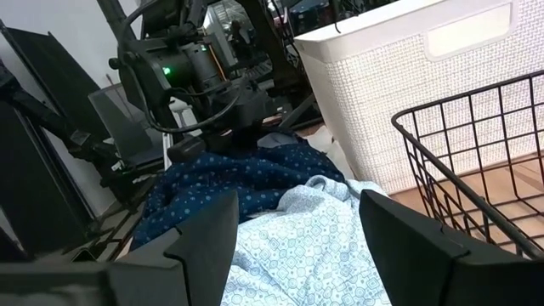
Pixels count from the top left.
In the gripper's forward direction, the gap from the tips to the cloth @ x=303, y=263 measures 7.7 cm.
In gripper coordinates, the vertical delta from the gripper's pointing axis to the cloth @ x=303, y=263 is 10.0 cm down.
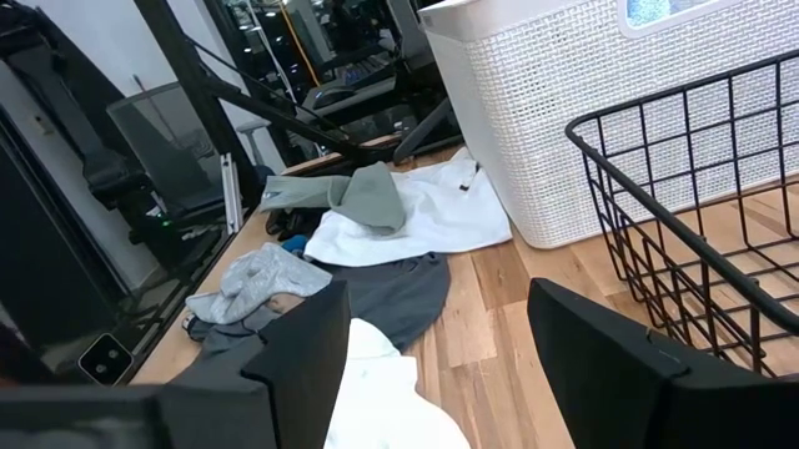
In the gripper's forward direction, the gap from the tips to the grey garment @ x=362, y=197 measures 39.0 cm.
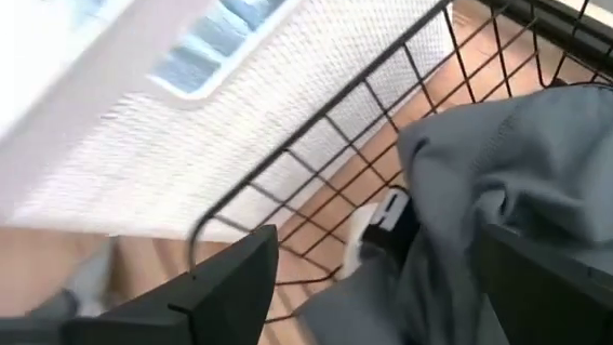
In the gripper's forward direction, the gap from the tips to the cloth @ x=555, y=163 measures 3.7 cm.
